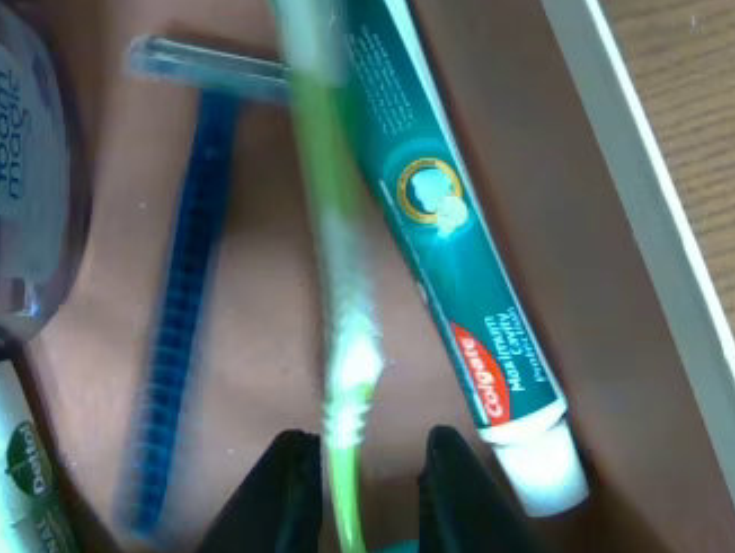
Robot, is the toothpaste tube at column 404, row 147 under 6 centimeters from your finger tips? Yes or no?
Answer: no
